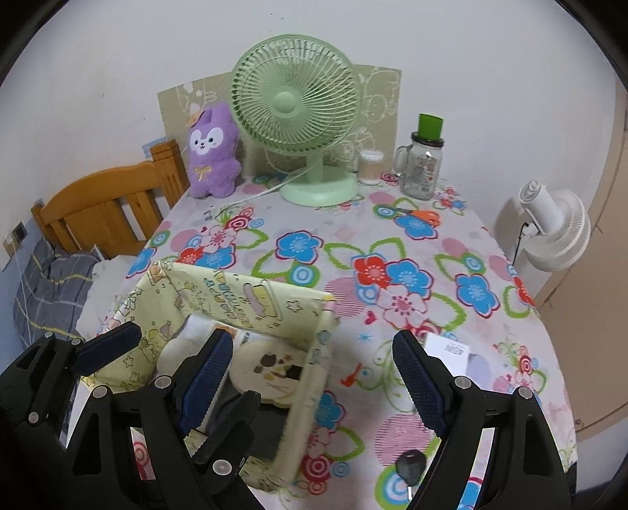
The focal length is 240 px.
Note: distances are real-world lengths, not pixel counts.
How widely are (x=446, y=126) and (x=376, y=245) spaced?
0.42 metres

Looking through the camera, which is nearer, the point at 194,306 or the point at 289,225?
the point at 194,306

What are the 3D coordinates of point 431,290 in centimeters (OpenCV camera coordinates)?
(16.5, 3.0, 30.6)

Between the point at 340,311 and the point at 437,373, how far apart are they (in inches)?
8.57

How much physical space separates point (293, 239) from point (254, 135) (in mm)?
196

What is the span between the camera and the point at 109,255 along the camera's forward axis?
28.58 inches

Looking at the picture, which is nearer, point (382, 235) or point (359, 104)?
point (359, 104)

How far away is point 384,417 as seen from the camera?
0.20 meters

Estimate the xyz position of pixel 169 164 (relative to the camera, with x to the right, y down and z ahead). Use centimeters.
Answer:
(-36.7, -26.8, 50.3)

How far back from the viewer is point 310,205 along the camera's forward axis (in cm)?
46.1

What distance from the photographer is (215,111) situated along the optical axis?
0.44 m

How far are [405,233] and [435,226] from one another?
0.08 m

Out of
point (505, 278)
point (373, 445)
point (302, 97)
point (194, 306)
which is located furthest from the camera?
point (505, 278)

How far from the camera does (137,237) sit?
709mm

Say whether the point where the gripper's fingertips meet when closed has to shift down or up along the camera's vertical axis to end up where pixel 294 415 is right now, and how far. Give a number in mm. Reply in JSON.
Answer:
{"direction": "down", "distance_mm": 52}

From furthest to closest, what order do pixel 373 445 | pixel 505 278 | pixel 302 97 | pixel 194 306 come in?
1. pixel 505 278
2. pixel 302 97
3. pixel 194 306
4. pixel 373 445

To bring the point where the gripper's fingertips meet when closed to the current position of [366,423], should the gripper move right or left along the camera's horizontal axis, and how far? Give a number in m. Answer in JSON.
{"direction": "right", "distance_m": 0.052}

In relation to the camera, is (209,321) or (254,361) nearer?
(254,361)

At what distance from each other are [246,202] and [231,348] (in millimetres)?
428

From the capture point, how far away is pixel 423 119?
1.208ft

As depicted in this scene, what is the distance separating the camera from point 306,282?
325 millimetres

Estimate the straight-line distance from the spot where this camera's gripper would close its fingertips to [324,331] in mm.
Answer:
39

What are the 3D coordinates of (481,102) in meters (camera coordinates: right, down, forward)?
(0.441, -0.436, 0.399)

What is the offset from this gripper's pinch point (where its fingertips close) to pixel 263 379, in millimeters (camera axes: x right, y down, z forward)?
(-44, 63, 70)

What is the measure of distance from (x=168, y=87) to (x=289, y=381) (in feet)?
2.21

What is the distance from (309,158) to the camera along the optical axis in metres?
0.46

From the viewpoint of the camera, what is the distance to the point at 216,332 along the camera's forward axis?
10.6 centimetres
